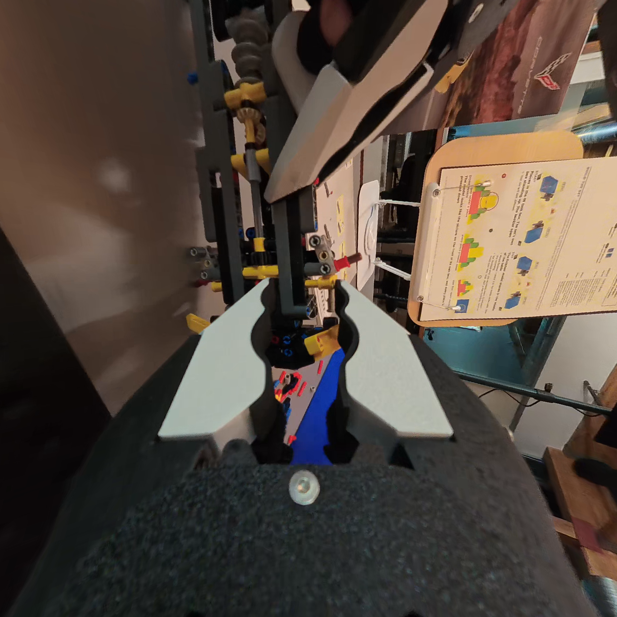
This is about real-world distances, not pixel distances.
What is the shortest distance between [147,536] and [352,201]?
0.483 m

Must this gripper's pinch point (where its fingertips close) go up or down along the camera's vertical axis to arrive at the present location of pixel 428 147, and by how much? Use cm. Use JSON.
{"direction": "up", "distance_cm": 106.2}

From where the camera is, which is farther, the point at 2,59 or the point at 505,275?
the point at 505,275

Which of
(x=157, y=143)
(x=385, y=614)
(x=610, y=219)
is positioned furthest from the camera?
(x=610, y=219)

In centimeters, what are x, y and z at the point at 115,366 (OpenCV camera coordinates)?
(-10.8, 3.3, 14.5)

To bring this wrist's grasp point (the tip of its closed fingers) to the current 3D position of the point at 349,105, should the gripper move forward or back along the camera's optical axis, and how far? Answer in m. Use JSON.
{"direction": "back", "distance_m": 0.048}

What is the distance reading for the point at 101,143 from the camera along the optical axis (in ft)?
0.408

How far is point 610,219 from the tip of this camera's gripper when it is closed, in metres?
0.617

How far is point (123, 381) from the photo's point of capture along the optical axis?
151 millimetres

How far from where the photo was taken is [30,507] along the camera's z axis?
0.345 ft

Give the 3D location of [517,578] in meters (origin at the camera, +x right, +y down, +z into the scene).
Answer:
(0.032, 0.041, 0.039)

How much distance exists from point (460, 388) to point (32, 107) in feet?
0.611

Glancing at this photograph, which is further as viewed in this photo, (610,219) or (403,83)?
(610,219)

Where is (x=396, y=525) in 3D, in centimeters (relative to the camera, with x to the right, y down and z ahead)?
(1.5, 3.7, 4.5)

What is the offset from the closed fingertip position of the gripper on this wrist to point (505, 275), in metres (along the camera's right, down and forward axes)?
(0.379, -0.047, 0.344)

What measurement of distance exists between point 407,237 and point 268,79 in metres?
2.027

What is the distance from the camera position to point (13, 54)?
96mm

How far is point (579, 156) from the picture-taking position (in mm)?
405

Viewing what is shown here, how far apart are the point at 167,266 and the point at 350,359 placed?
0.135 metres

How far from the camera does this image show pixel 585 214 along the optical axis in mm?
443

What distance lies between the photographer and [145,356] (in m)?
0.160

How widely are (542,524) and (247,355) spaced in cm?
7.7

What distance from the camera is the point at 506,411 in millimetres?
4305

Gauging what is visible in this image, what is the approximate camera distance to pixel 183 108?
6.23 inches

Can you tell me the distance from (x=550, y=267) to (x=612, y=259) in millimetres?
112

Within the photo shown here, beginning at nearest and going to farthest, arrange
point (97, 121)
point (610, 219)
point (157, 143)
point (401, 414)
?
point (401, 414)
point (97, 121)
point (157, 143)
point (610, 219)
